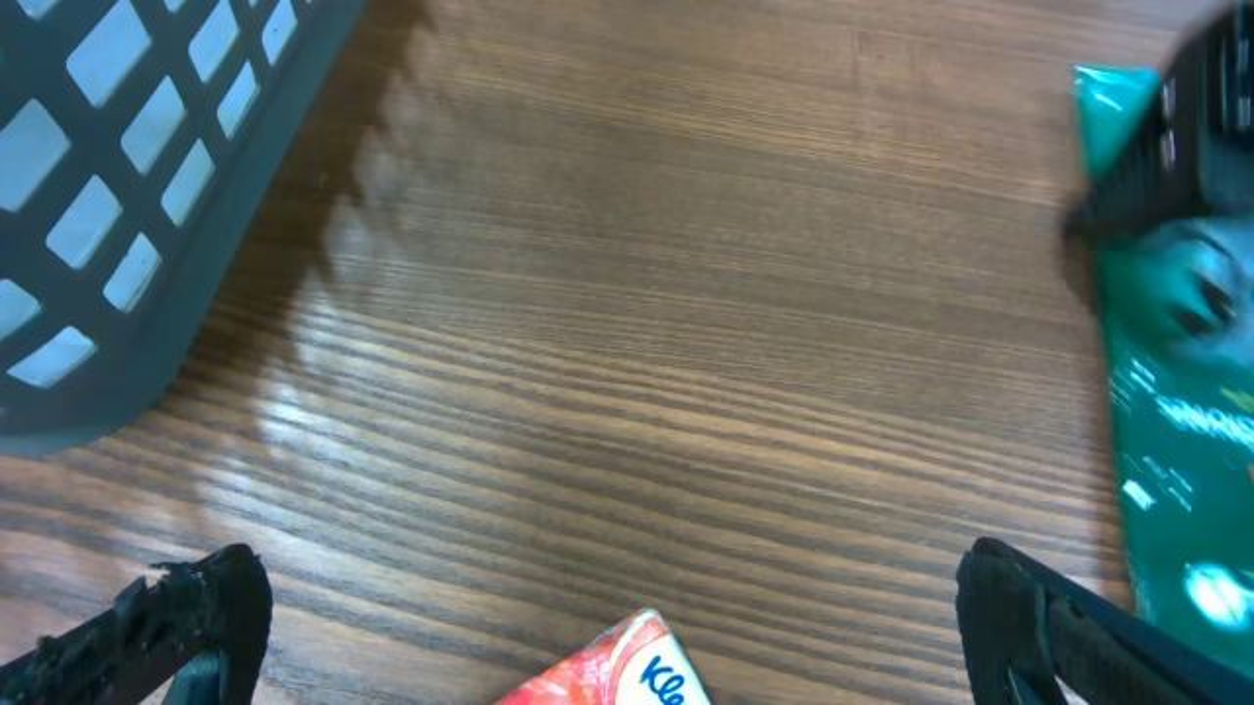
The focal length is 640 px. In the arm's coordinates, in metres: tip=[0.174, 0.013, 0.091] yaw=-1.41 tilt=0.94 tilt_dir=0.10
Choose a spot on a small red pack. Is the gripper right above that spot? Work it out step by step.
Small red pack: at (618, 672)
Spot straight below the gripper: (597, 627)
Offset right in the picture ~ 0.005 m
Offset up in the picture ~ -0.011 m
Picture right, in the arm's axes = (cos(yaw), sin(yaw)) = (cos(-1.41), sin(-1.41)) = (0.160, -0.987)
Picture up, in the arm's axes = (-sin(yaw), cos(yaw)) = (0.987, 0.160)
Move = offset right * picture right + offset up * picture up = 0.005 * (0.160, -0.987) + (-0.011) * (0.987, 0.160) = (-0.010, -0.007) m
Goal = tip + move = (0.174, 0.013) + (-0.010, -0.007) = (0.164, 0.006) m
Length of the move = sqrt((-0.010)**2 + (-0.007)**2) = 0.012 m
Lined up (within 0.02 m)? 0.012 < 0.02, so yes
